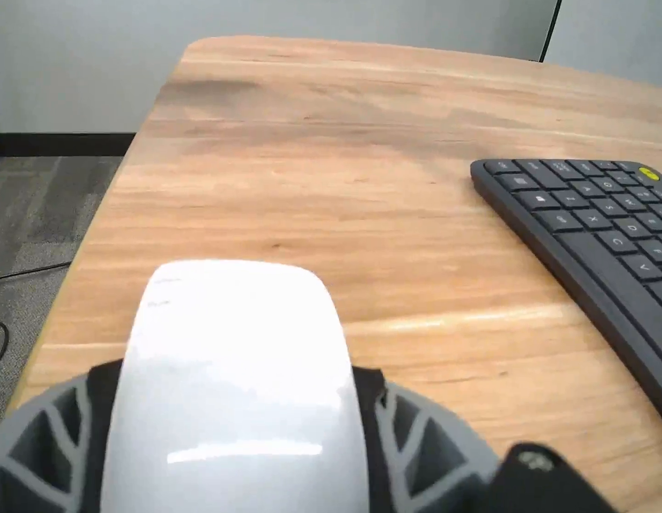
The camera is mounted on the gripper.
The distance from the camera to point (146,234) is 17.5 cm.
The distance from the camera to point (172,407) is 8.5 cm.
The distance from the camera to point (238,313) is 10.7 cm.
